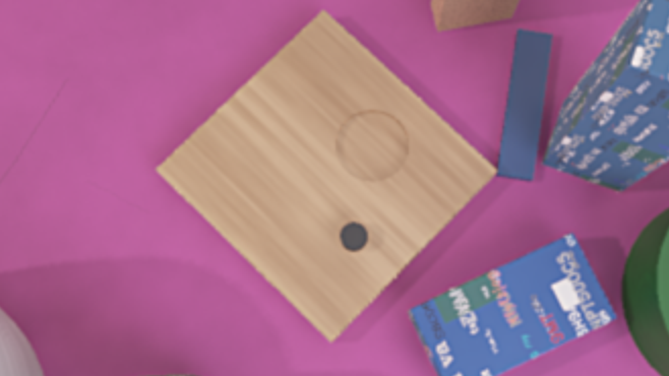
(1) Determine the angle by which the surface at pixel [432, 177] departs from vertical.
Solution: 90 degrees
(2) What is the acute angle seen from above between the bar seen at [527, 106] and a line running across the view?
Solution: 80 degrees
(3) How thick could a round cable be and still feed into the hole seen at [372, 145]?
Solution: 3.7 cm
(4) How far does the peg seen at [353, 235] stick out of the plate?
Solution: 0.7 cm
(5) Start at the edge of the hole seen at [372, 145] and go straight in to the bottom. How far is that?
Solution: 0.3 cm
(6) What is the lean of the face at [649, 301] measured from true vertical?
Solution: 1 degree
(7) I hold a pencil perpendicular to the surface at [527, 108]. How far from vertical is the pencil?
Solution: 0 degrees
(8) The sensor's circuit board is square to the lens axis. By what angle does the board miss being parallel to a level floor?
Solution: 13 degrees
